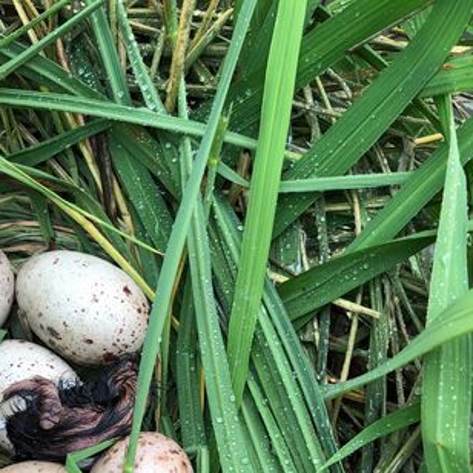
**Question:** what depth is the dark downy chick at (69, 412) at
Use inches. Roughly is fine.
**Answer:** I'd estimate 15 inches.

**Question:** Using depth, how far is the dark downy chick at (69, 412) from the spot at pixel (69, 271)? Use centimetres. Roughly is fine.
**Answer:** Around 4 centimetres, point to point.

